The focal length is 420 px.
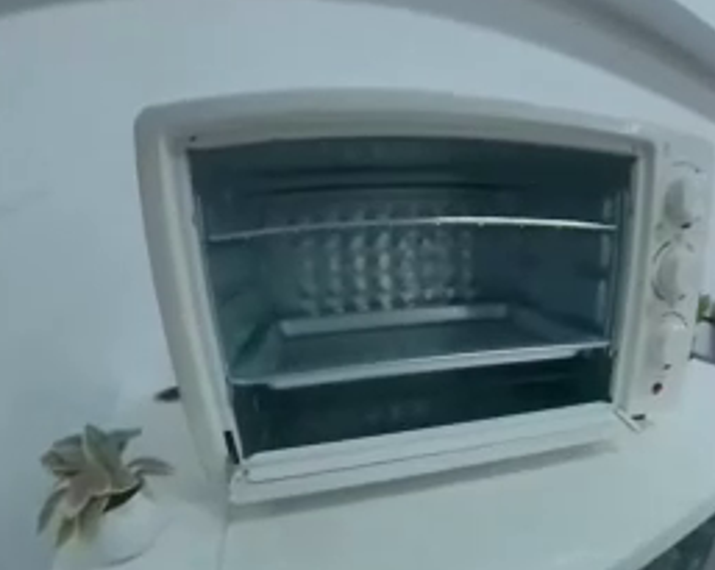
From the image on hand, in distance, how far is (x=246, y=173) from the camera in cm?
32.6

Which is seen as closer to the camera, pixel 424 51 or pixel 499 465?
pixel 499 465

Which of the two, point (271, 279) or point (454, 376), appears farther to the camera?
point (271, 279)

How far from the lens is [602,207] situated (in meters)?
0.331

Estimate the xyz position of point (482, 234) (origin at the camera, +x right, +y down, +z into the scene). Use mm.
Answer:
(150, -66, 520)

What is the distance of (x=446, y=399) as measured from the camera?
0.328 meters

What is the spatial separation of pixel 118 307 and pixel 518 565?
638mm

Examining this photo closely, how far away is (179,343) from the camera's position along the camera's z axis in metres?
0.270

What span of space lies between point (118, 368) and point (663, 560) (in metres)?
0.724

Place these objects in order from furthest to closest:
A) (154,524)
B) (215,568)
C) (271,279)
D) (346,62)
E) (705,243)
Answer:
1. (346,62)
2. (271,279)
3. (705,243)
4. (154,524)
5. (215,568)

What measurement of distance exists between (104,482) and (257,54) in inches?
25.11

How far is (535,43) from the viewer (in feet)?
2.723

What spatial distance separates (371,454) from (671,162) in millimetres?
326

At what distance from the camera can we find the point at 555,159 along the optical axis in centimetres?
31.8

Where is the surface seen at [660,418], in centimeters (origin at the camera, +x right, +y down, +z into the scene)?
(30.7, 12.1, 34.3)

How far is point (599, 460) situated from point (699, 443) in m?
0.118

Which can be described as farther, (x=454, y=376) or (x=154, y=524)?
(x=454, y=376)

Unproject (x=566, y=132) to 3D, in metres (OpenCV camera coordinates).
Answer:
(0.136, -0.113, 0.277)

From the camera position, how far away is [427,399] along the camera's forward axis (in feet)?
1.076

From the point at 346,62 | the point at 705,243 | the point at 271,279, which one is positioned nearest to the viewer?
the point at 705,243

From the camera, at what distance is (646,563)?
17.5 cm

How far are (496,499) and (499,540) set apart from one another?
0.145 feet

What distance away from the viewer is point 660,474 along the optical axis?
25.4 cm
